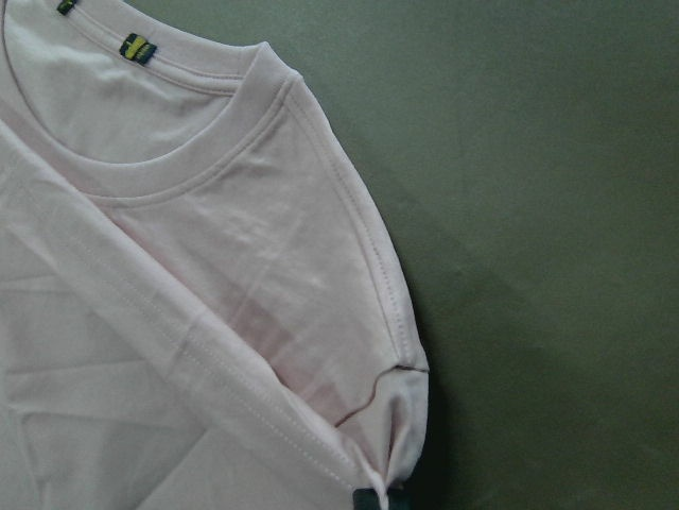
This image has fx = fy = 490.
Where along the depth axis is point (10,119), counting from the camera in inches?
About 10.5 in.

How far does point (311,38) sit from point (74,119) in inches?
About 5.3 in.

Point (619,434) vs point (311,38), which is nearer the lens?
Point (619,434).

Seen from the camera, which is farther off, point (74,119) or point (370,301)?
Point (74,119).

